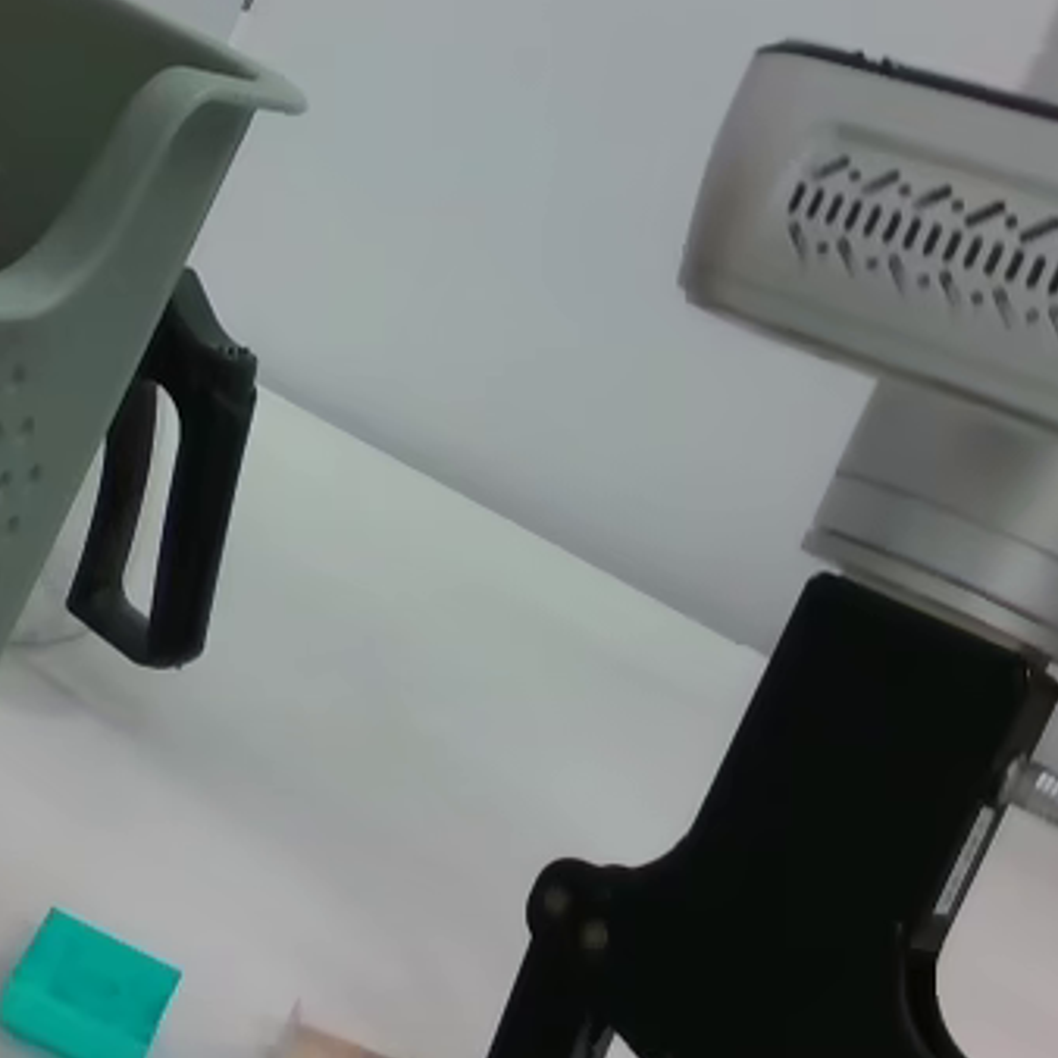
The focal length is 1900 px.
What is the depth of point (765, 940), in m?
0.330
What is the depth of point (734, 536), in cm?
88.6
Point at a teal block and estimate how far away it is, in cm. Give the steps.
Location: (89, 993)
Edge pixels: (17, 963), (153, 1033)
Apparent span = sqrt((153 - 17)**2 + (1033 - 963)**2) = 153 px
Actual span ~ 3.1 cm
Depth = focal length * actual span / apparent span = 1900 * 3.1 / 153 = 38.5 cm
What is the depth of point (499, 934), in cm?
51.4
